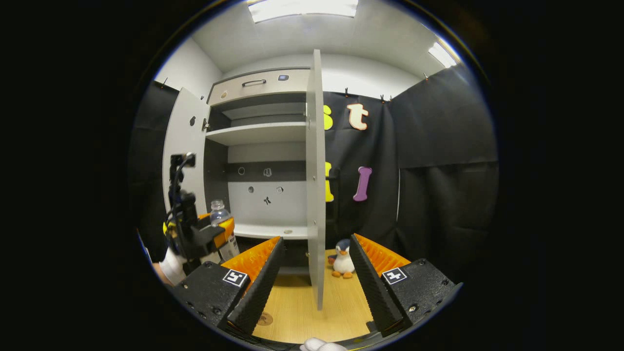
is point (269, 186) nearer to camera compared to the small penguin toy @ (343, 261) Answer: no
